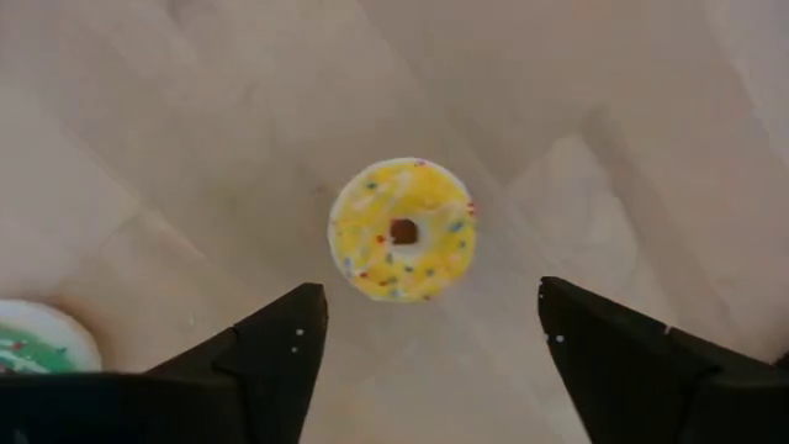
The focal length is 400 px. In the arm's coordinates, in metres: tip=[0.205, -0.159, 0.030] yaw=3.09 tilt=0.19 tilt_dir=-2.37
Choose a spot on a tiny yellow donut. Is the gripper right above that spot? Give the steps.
Tiny yellow donut: pixel (403, 231)
Going straight down, the gripper lands at: (420, 268)
Gap right in the picture ≈ -0.005 m
Gap up in the picture ≈ 0.012 m
Picture right, in the arm's axes = (cos(yaw), sin(yaw)) = (cos(3.09), sin(3.09)) = (-0.999, 0.052)
Picture up, in the arm's axes = (-sin(yaw), cos(yaw)) = (-0.052, -0.999)
Move = gap right * picture right + gap up * picture up = -0.005 * (-0.999, 0.052) + 0.012 * (-0.052, -0.999) = (0.004, -0.012) m
New position = tip + move = (0.205, -0.159) + (0.004, -0.012) = (0.209, -0.171) m
Length of the move = sqrt(0.004^2 + (-0.012)^2) = 0.013 m
Lined up (within 0.02 m)? 0.013 < 0.02, so yes
